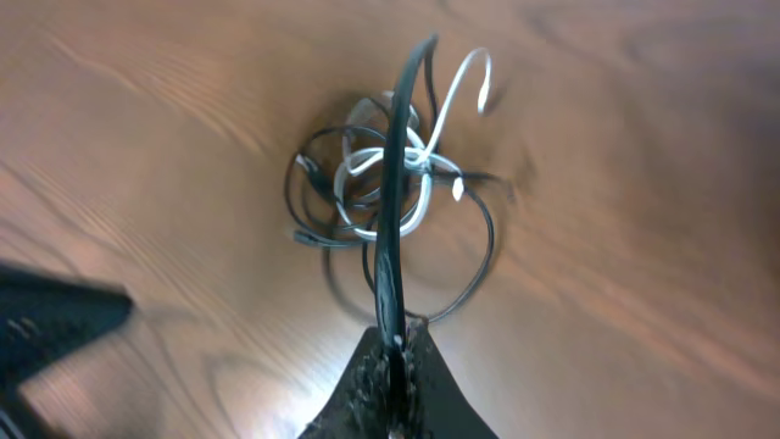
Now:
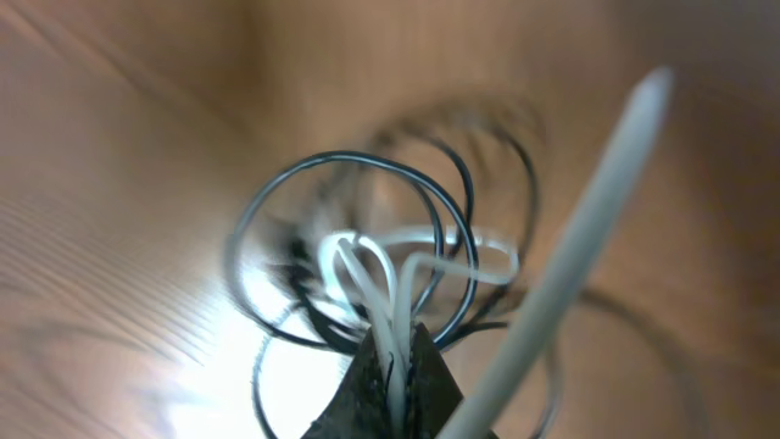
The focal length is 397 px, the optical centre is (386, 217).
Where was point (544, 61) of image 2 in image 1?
[637, 172]
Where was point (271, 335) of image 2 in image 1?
hidden
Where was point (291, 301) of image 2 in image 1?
hidden
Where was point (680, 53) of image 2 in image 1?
[769, 165]
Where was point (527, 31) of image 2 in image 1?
[620, 150]
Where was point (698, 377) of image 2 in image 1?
out of view
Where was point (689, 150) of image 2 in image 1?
out of view
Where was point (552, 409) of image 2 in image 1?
out of view
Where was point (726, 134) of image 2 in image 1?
out of view
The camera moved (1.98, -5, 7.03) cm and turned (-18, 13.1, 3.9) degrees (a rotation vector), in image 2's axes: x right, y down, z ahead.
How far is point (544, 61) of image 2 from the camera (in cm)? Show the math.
Match in image 1: (637, 172)
Lens distortion: small
With the camera's turn undone = (637, 172) rotated by (18, -13.1, -3.9) degrees = (532, 35)
Shift in y = 35 - 61 = -26 px
Pixels from centre = 35 - 217 = -182 px
Depth = (focal length * move down - pixels from centre * move ahead) / shift = (397 * (-5) - (-182) * 7.03) / (-26) = (-1985 - (-1279.46)) / (-26) = -705.54 / (-26) = 27.1 cm
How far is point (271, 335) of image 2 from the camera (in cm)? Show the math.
Match in image 1: hidden, so can't triangulate
Depth by eye: about 29.9 cm
